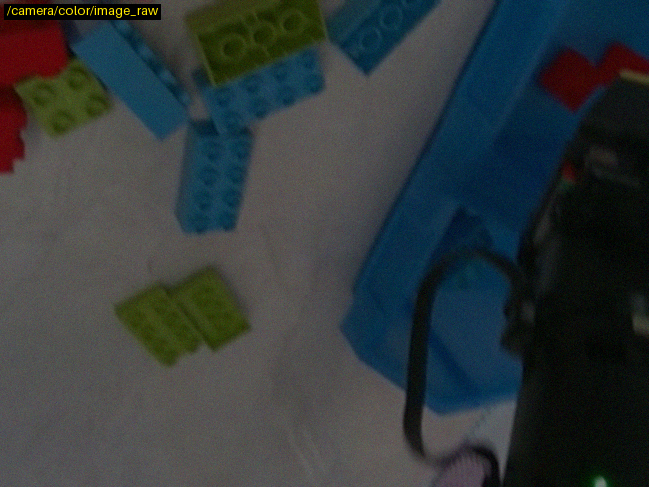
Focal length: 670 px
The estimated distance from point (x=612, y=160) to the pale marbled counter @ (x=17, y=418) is 15.5 inches.
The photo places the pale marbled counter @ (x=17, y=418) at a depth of 17.5 inches.
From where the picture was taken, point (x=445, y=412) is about 18.2 inches away.
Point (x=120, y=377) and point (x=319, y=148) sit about 8.0 inches from each other.
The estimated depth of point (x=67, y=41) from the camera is 11.1 inches.
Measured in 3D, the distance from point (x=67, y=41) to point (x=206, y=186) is 4.2 inches.
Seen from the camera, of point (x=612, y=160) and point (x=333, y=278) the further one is point (x=333, y=278).
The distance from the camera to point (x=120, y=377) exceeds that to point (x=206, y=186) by 3.9 inches.
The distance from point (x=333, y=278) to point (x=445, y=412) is 4.8 inches.
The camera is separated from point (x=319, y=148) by 16.2 inches.
